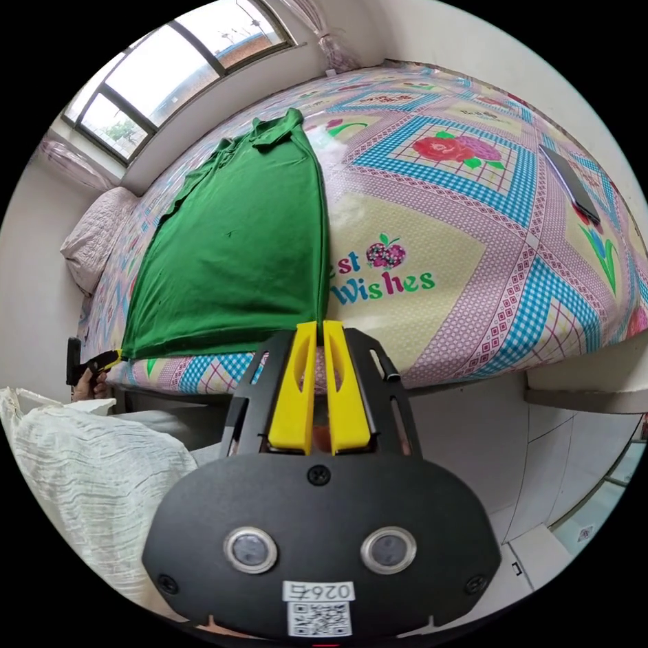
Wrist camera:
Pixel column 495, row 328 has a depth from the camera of one hundred twenty-seven millimetres.
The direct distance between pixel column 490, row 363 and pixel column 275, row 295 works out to two hundred twenty-one millimetres.
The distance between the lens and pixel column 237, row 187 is three hundred one millimetres.
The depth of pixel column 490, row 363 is one hundred thirty millimetres.
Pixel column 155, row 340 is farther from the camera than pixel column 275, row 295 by sixty-six millimetres.
